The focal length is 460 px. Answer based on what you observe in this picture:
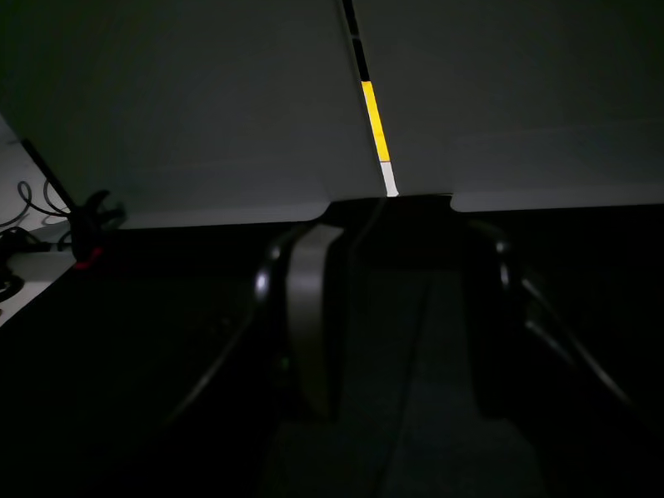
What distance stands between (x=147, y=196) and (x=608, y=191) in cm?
69.7

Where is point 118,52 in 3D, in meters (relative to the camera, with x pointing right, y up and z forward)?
(-0.277, 0.259, 0.659)

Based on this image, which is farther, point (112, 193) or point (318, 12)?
point (112, 193)

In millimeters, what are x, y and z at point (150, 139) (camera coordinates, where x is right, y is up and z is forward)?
(-263, 161, 729)

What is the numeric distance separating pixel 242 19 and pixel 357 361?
43.1 centimetres

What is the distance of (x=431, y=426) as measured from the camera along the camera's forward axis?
415mm

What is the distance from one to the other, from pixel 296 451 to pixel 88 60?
588 mm

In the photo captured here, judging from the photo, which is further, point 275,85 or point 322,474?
point 275,85

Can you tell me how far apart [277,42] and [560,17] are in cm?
33.1

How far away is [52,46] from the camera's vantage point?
0.684 meters

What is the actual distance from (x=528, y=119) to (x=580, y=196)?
0.416 feet

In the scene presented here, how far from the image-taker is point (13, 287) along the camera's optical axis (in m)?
0.723

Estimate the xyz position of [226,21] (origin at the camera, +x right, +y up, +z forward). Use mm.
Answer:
(-125, 278, 593)

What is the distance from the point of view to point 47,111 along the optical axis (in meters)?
0.752

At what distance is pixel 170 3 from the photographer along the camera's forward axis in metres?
0.601

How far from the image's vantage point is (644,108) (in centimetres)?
49.1

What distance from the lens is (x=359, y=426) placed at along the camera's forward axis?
43.1 cm

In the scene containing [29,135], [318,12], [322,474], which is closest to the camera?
[322,474]

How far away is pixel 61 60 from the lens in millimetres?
692

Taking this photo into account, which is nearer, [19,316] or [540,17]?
[540,17]

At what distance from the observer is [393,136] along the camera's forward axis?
24.04 inches

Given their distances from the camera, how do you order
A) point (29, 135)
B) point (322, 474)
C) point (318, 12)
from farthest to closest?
point (29, 135)
point (318, 12)
point (322, 474)

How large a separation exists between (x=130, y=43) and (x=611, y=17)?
588 millimetres
